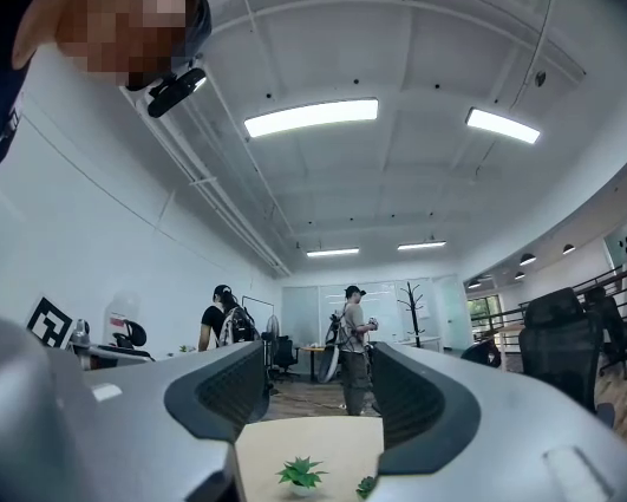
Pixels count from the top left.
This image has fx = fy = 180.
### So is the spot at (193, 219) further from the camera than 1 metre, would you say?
Yep.

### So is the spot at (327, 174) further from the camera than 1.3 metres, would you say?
Yep.

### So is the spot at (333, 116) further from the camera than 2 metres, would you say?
Nope.

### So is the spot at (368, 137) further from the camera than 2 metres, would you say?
Yep.

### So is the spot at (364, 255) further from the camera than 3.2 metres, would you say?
Yep.

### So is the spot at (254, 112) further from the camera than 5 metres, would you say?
Nope.

